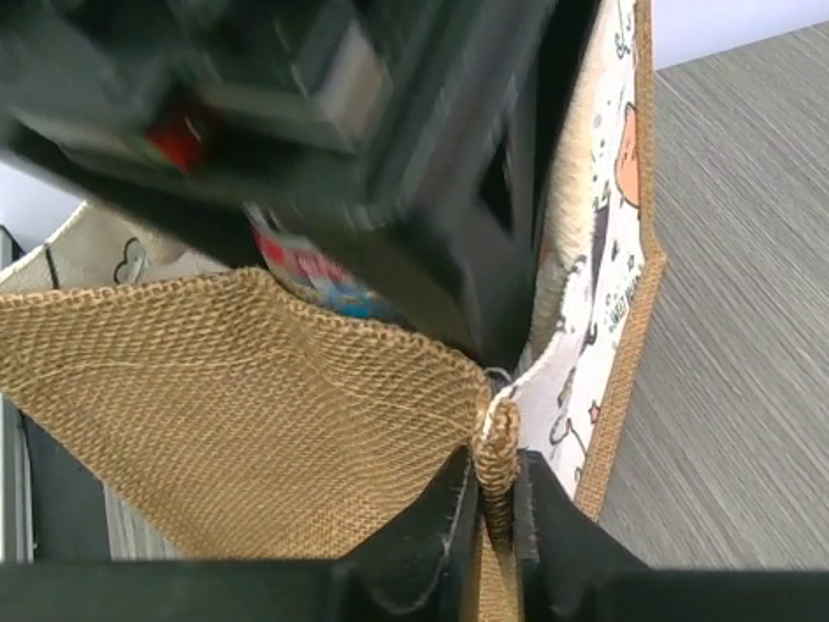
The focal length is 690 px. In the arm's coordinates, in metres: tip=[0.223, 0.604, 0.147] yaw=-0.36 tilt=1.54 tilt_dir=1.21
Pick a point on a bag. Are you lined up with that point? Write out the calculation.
Bag: pixel (267, 424)
Going straight down, the gripper lands at: (497, 470)
Gap right in the image ~ -0.056 m
Gap up in the image ~ 0.016 m
Image right, in the arm's axes = (cos(yaw), sin(yaw)) = (cos(-0.36), sin(-0.36)) = (0.936, -0.352)
Image up, in the arm's axes = (-sin(yaw), cos(yaw)) = (0.352, 0.936)
Move = gap right * image right + gap up * image up = -0.056 * (0.936, -0.352) + 0.016 * (0.352, 0.936) = (-0.047, 0.035) m
Target = tip + move = (0.223, 0.604) + (-0.047, 0.035) = (0.176, 0.639) m
Distance to move = sqrt((-0.047)**2 + 0.035**2) = 0.059 m
Lined up (within 0.02 m)? 0.059 >= 0.02, so no
